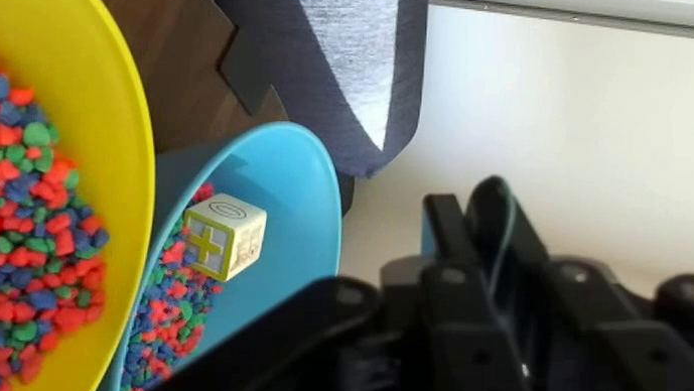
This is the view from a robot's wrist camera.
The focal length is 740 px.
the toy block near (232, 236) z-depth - 14 inches
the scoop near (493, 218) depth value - 6 inches
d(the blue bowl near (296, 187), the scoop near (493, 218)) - 8 inches
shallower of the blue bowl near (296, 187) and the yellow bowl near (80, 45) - The yellow bowl
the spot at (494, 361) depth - 4 inches
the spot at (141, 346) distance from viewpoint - 13 inches
